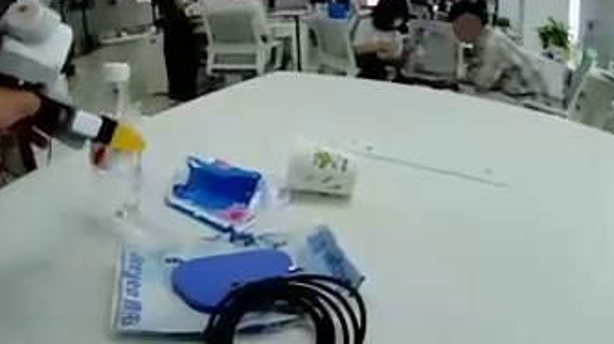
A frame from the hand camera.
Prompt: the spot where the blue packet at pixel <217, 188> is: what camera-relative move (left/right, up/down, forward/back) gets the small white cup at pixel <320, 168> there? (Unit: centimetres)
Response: Left by 12.5 centimeters, then down by 2.4 centimeters, then forward by 1.5 centimeters

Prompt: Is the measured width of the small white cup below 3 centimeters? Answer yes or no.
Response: No

